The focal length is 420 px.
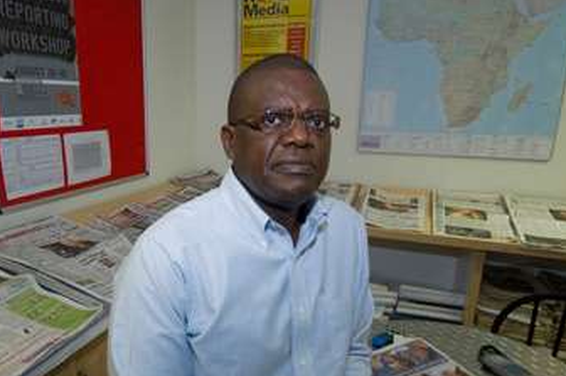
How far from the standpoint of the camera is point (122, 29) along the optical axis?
1740mm

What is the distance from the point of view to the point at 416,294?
2060mm

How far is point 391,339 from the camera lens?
1.23m

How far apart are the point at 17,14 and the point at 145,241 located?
3.30 ft

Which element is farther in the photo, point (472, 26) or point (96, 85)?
point (472, 26)

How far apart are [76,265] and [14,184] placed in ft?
1.28

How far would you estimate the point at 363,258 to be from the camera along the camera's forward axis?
0.99 m

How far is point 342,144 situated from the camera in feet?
7.45

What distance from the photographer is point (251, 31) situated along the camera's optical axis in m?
2.28

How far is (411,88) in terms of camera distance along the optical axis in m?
2.14

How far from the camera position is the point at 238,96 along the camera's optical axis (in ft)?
2.70

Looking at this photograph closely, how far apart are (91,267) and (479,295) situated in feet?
5.07

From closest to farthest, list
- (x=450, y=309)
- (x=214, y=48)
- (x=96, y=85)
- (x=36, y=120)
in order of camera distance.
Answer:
(x=36, y=120) < (x=96, y=85) < (x=450, y=309) < (x=214, y=48)

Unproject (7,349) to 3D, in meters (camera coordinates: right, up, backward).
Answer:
(-0.55, -0.32, -0.76)

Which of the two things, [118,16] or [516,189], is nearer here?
[118,16]

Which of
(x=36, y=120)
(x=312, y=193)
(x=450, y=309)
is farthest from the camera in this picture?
(x=450, y=309)

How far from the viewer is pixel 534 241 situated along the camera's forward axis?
5.41 ft

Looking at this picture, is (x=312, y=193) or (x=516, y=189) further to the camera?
(x=516, y=189)

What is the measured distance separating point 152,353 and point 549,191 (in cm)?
203

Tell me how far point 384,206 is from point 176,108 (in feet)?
3.83

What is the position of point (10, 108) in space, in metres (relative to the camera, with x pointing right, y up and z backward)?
(-0.85, 0.25, -1.24)

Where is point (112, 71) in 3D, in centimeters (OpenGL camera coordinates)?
(-71, 47, -168)

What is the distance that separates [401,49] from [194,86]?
1.09 m
